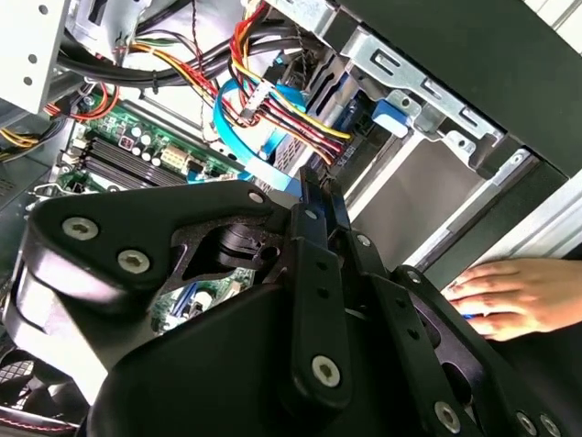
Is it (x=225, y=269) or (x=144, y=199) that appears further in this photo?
(x=225, y=269)

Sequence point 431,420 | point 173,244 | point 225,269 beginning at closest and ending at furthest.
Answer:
point 431,420 < point 173,244 < point 225,269

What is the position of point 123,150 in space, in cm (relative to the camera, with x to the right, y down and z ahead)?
(-14.5, -5.9, 31.2)

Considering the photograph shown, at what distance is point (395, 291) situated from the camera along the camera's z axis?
0.323ft

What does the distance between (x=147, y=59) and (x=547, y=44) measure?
266 mm

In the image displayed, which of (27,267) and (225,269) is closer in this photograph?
(27,267)

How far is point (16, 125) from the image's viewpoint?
0.31 meters

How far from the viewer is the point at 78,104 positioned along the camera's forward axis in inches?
11.52

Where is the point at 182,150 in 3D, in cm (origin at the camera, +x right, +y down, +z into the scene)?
(-9.5, -6.0, 31.8)

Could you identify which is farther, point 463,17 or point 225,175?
point 225,175

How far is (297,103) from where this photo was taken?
0.21 meters

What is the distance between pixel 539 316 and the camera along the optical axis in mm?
385

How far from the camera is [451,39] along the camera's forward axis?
13.3 cm

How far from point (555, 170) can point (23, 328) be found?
20.2 cm

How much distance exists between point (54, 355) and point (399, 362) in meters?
0.07

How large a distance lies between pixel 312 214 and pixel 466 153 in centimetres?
9.7

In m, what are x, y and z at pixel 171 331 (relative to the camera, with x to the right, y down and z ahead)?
(-0.022, 0.021, 0.068)

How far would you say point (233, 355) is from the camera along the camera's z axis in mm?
68

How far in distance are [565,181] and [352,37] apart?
0.12 metres

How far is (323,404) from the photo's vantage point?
5.9 cm

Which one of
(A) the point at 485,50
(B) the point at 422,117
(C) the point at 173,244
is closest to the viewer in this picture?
(C) the point at 173,244

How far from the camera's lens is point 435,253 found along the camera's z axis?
7.55 inches
